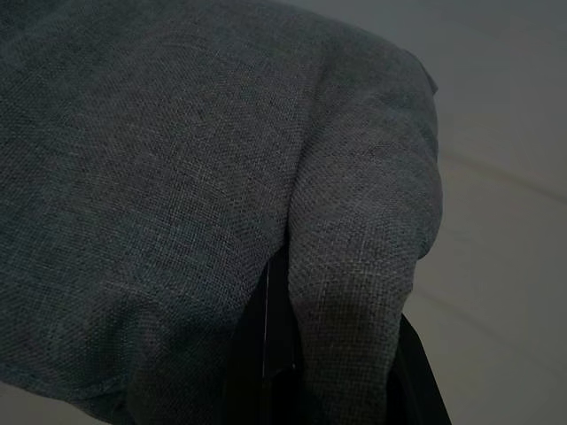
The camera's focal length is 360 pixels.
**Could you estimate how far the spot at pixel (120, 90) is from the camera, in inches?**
4.3 inches.

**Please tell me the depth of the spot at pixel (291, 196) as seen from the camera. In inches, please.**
4.0 inches.

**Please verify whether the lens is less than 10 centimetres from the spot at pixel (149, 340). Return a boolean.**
True

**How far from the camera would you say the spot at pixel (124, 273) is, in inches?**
3.2 inches.

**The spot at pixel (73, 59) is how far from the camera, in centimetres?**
11.6 centimetres.

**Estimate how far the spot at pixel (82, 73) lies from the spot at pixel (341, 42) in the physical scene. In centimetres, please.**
9.7 centimetres.

